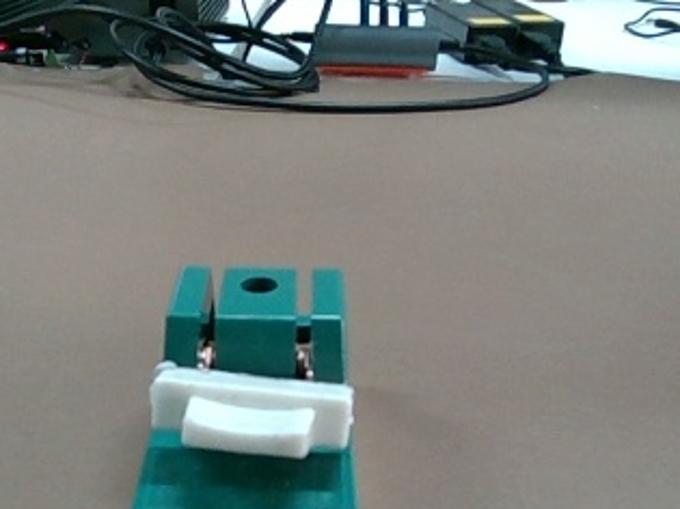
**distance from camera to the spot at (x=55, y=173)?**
The z-distance from the camera to the spot at (x=55, y=173) is 16.2 inches.

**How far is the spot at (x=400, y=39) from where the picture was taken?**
The spot at (x=400, y=39) appears at a camera distance of 25.5 inches.

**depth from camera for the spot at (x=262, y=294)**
The spot at (x=262, y=294) is at a depth of 7.7 inches.

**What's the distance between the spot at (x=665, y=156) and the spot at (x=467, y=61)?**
The direct distance between the spot at (x=665, y=156) and the spot at (x=467, y=61) works out to 10.2 inches.

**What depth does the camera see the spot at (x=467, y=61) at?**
In camera coordinates, the spot at (x=467, y=61) has a depth of 27.2 inches.

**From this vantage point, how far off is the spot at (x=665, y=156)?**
The spot at (x=665, y=156) has a depth from the camera of 18.3 inches.

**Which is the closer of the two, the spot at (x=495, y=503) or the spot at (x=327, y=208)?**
In the depth comparison of the spot at (x=495, y=503) and the spot at (x=327, y=208), the closer one is the spot at (x=495, y=503).

